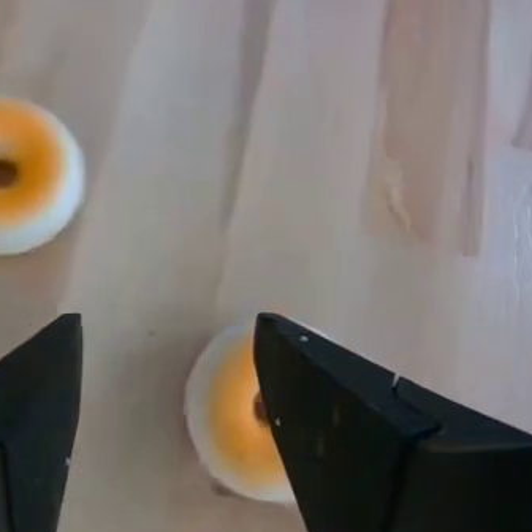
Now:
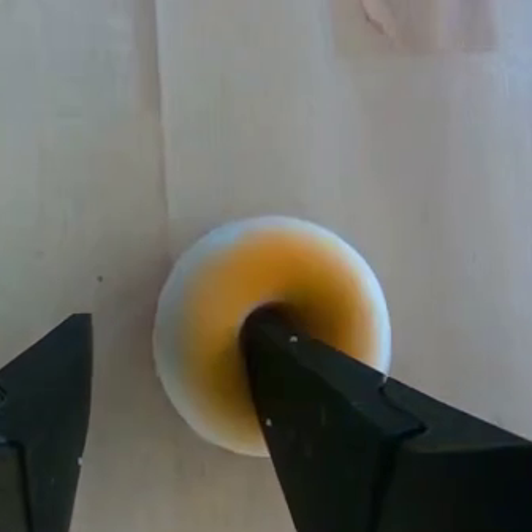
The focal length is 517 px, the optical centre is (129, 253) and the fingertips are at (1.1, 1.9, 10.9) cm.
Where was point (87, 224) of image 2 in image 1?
[154, 291]
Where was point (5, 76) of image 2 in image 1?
[127, 168]
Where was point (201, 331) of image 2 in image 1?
[229, 395]
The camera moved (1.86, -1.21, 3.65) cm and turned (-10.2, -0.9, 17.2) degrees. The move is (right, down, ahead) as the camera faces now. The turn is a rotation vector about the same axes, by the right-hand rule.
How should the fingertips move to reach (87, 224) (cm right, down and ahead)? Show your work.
Match in image 1: (154, 291)
Lens distortion: small
Corrected for the turn = (154, 291) rotated by (10.2, 0.9, -17.2) degrees = (159, 190)
Parallax in x = 159 - 87 = 72 px
Pixels from centre = 159 - 129 = 30 px
Depth = (focal length * move right - pixels from centre * move ahead) / parallax = (517 * 1.86 - 30 * 3.65) / 72 = (961.62 - 109.5) / 72 = 852.12 / 72 = 11.8 cm
Right of the camera = (x - centre x) * depth / focal length = (87 - 129) * 11.8 / 517 = -1.0 cm
Down from the camera = (y - centre y) * depth / focal length = (224 - 253) * 11.8 / 517 = -0.7 cm
Offset = (right, down, depth) - fingertips = (-1.0, -0.7, 11.8) - (1.1, 1.9, 10.9) = (-2.1, -2.6, 0.9) cm
Between the fingers? no
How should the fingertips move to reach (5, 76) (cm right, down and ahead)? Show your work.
Match in image 1: (127, 168)
Lens distortion: small
Corrected for the turn = (127, 168) rotated by (10.2, 0.9, -17.2) degrees = (95, 74)
Parallax in x = 95 - 5 = 90 px
Pixels from centre = 95 - 129 = -34 px
Depth = (focal length * move right - pixels from centre * move ahead) / parallax = (517 * 1.86 - (-34) * 3.65) / 90 = (961.62 - (-124.1)) / 90 = 1085.72 / 90 = 12.1 cm
Right of the camera = (x - centre x) * depth / focal length = (5 - 129) * 12.1 / 517 = -2.9 cm
Down from the camera = (y - centre y) * depth / focal length = (76 - 253) * 12.1 / 517 = -4.1 cm
Offset = (right, down, depth) - fingertips = (-2.9, -4.1, 12.1) - (1.1, 1.9, 10.9) = (-4.0, -6.0, 1.2) cm
Between the fingers? no
